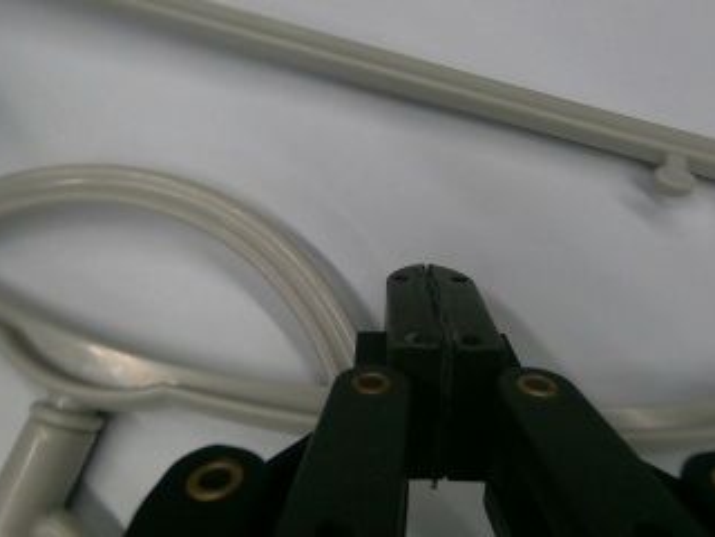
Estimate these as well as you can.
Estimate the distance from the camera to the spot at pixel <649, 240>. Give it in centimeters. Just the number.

11.2

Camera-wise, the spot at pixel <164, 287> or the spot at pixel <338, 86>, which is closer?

spot at pixel <164, 287>

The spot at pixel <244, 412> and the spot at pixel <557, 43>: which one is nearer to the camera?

spot at pixel <244, 412>

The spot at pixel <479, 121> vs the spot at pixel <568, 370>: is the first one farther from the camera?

Yes.

